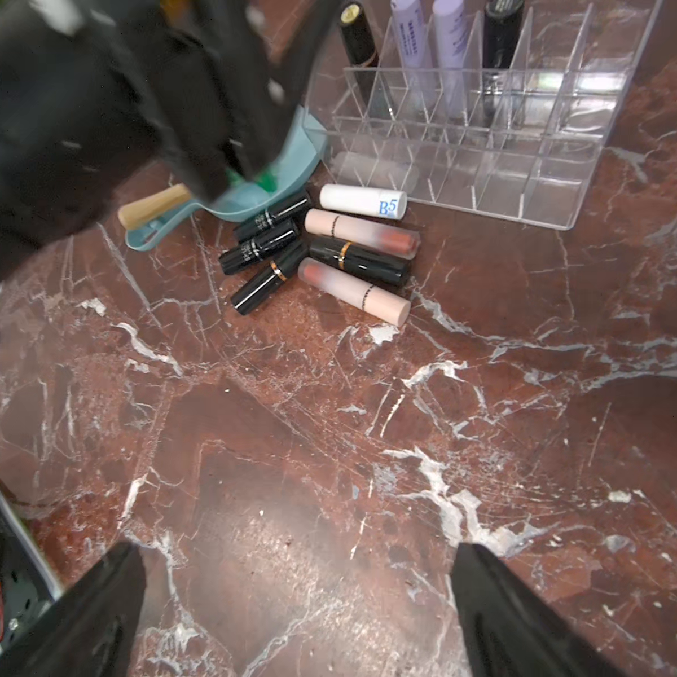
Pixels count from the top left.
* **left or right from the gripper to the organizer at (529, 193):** right
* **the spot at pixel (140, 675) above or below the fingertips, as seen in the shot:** below
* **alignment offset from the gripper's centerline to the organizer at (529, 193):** right: 15.4 centimeters and up: 5.6 centimeters
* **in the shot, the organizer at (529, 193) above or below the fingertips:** above
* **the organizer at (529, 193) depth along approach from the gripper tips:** 20.7 centimeters
